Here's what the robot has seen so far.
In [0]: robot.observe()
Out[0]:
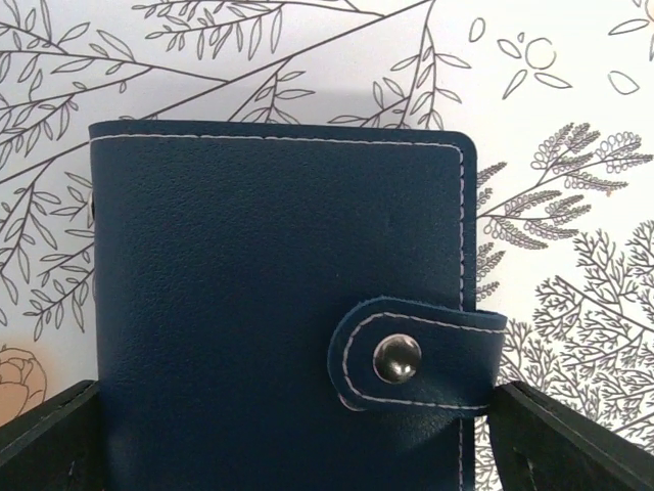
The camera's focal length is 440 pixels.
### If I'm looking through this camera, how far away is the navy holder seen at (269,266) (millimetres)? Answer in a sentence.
The depth is 81 mm.

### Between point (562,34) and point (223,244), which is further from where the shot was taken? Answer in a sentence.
Point (562,34) is further away.

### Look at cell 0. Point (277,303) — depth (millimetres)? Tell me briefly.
Estimated at 81 mm.

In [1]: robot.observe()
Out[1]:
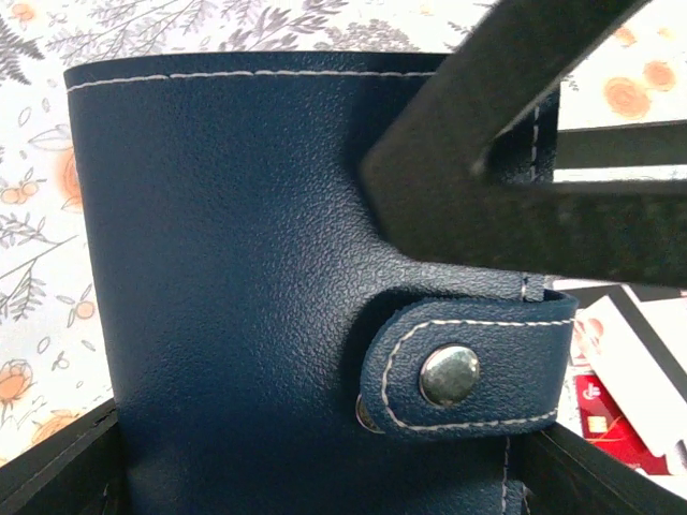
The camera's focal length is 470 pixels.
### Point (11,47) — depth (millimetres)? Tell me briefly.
Looks like 263 mm.

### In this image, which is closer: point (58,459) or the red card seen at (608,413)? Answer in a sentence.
The closer one is point (58,459).

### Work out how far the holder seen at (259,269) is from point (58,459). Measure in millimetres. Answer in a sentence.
They're about 40 mm apart.

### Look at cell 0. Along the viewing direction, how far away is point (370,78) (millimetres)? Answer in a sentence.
Its depth is about 104 mm.

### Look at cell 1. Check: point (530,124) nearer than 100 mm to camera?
Yes.

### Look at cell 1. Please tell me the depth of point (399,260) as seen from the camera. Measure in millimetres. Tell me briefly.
69 mm from the camera.

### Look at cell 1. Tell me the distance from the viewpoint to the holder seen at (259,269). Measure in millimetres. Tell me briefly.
About 67 mm.

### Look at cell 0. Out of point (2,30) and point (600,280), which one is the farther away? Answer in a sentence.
The farther one is point (600,280).

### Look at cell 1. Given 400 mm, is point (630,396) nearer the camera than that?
Yes.

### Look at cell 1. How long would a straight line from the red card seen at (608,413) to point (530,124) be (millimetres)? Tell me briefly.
267 mm or so.

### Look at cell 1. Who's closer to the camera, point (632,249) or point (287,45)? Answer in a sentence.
Point (632,249) is closest.

